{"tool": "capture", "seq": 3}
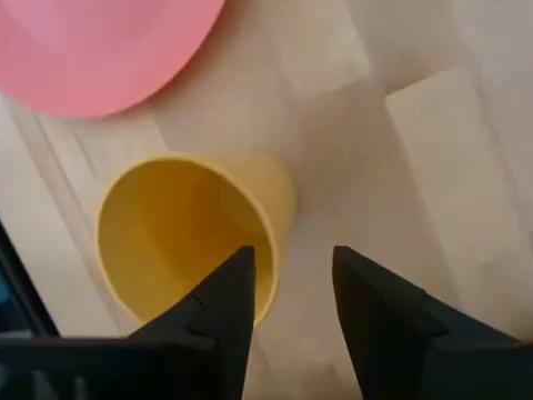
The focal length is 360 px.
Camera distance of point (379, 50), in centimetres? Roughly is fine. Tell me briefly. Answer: About 19cm from the camera.
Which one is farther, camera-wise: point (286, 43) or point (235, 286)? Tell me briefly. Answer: Point (286, 43) is further.
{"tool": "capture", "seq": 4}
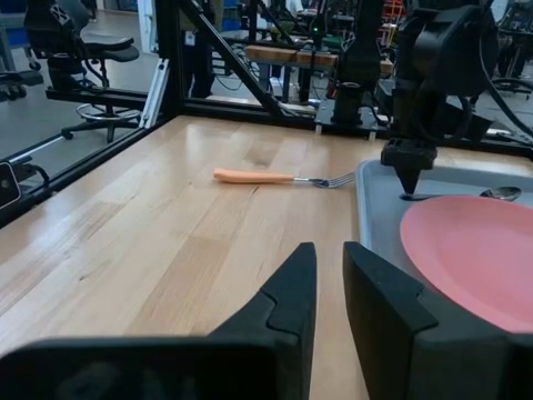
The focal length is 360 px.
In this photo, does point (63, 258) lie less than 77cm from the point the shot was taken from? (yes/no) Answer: Yes
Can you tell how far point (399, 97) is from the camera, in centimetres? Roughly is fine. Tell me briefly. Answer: I'd say 40cm.
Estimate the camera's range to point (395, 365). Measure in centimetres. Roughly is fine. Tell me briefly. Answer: 7cm from the camera.
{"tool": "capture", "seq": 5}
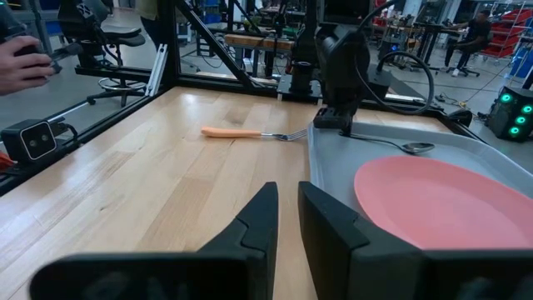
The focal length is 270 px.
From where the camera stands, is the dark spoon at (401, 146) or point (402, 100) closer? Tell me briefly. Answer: Closer: the dark spoon at (401, 146)
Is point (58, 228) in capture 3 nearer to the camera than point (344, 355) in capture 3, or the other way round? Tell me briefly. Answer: I'd say point (344, 355) in capture 3.
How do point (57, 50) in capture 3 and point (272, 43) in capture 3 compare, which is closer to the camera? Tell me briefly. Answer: The closer one is point (272, 43) in capture 3.
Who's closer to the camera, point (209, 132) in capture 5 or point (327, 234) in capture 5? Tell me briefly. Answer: That would be point (327, 234) in capture 5.
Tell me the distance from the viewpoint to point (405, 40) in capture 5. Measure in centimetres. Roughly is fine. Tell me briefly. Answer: About 425cm.
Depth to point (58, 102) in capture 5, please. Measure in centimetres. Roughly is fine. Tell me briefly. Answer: 223cm or so.
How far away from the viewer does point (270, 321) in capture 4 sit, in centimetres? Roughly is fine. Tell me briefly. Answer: Estimated at 6cm.
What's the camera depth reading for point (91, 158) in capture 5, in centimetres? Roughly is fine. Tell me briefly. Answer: Looks like 38cm.
